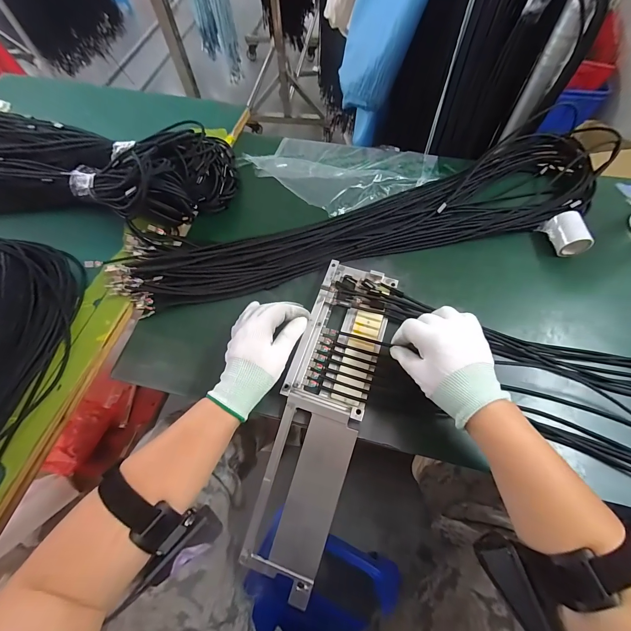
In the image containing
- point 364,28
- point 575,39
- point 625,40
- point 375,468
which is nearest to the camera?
point 575,39

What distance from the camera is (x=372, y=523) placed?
3.432ft

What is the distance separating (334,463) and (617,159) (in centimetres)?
137.3

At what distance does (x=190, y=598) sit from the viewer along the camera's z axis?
0.328 meters

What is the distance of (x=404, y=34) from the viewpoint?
0.595 m

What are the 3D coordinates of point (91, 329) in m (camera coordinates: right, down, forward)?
(-0.294, 0.019, 0.405)

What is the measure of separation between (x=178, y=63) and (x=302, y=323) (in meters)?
1.189

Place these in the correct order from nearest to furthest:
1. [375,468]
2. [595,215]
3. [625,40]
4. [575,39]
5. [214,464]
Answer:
[214,464], [575,39], [595,215], [375,468], [625,40]

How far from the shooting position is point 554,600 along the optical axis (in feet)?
0.800

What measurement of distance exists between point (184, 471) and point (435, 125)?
0.761 metres

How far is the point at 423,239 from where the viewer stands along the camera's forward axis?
1.504 feet

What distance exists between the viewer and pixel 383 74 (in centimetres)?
66.8

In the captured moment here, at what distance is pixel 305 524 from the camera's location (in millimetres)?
345

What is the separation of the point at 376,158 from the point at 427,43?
0.925 ft

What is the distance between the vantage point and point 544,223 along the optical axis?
17.70 inches

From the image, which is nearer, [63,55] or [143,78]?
[63,55]

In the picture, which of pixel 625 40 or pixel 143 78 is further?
pixel 143 78

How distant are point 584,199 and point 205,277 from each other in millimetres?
588

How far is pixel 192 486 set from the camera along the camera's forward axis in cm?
29.4

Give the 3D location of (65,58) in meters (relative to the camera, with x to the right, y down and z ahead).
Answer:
(-1.312, -1.351, 1.619)

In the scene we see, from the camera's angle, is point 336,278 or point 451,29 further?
point 451,29

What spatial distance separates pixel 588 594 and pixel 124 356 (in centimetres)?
50.6

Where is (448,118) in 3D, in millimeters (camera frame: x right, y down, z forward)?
(260, -387, 605)
